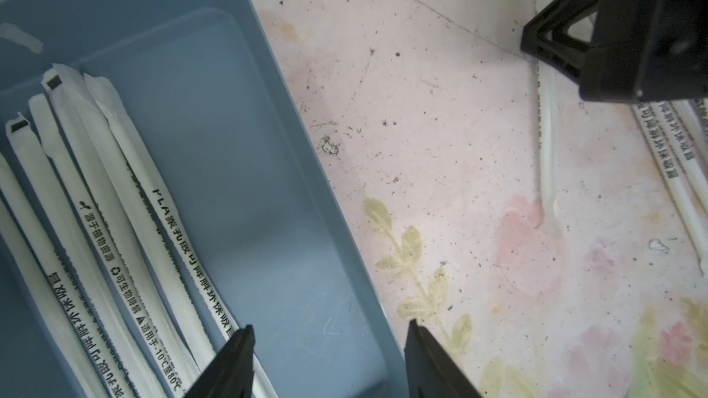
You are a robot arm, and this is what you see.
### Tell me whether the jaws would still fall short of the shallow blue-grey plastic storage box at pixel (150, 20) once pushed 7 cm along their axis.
yep

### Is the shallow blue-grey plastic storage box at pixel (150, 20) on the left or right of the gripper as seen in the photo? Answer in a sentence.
Relative to my fingers, the shallow blue-grey plastic storage box at pixel (150, 20) is on my left.

